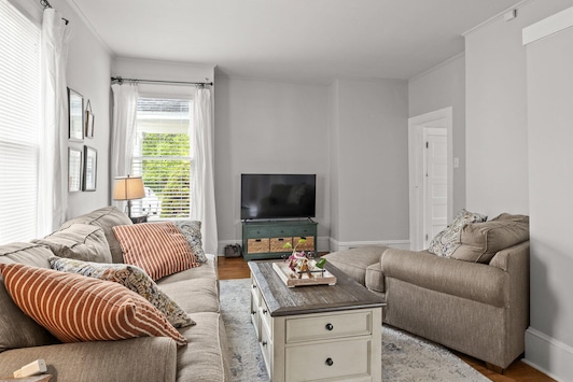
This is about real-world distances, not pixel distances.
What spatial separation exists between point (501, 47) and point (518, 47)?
0.22 m

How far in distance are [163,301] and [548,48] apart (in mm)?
2659

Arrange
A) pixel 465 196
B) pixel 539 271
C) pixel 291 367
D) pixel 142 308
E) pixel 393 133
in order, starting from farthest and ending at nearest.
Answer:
1. pixel 393 133
2. pixel 465 196
3. pixel 539 271
4. pixel 291 367
5. pixel 142 308

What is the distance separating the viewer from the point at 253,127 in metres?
5.68

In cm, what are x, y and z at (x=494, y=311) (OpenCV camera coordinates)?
(127, 74, 224)

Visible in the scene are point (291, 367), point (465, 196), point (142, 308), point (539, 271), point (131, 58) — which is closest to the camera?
point (142, 308)

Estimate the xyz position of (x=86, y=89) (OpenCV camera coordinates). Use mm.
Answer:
(-1962, -999, 3652)

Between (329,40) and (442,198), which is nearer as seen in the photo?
(329,40)

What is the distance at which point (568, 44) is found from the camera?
6.97 feet

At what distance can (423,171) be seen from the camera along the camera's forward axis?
553cm

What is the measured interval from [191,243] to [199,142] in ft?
7.56

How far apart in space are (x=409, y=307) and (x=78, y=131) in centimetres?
316

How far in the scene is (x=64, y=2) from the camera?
10.1 ft

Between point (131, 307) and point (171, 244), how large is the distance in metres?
1.63

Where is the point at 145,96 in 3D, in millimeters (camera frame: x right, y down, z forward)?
(-1867, -1266, 4920)

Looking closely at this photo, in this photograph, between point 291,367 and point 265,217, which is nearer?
point 291,367

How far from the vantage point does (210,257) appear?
10.6 feet

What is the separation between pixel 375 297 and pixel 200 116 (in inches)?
146

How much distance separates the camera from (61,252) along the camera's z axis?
1.86 m

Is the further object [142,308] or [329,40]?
[329,40]

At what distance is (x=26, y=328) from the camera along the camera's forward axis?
51.7 inches

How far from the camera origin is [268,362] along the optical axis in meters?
2.20

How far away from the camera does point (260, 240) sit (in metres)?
5.33
